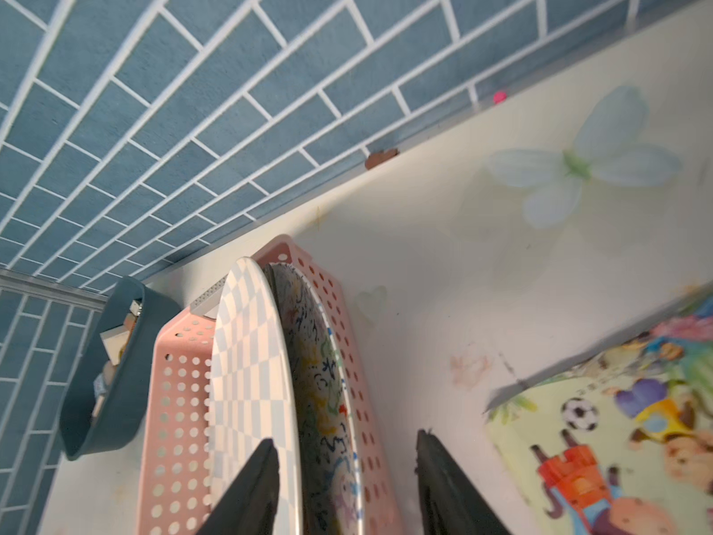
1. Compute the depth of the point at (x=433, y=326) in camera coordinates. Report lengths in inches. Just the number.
10.1
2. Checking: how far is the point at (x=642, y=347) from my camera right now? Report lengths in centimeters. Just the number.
18.3
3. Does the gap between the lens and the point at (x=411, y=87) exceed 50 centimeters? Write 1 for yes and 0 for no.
0
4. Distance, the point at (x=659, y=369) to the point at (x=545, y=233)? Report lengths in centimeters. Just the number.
10.3
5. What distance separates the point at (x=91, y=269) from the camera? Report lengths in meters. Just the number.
0.590
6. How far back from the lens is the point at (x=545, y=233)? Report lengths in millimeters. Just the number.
239
